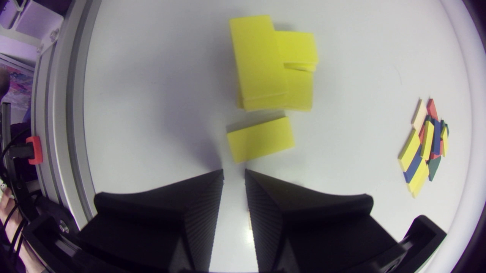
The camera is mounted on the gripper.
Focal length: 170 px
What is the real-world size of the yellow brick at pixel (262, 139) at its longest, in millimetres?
~41 millimeters.
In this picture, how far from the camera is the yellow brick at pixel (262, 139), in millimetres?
~110 millimeters.
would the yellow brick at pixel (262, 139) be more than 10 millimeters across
Yes.
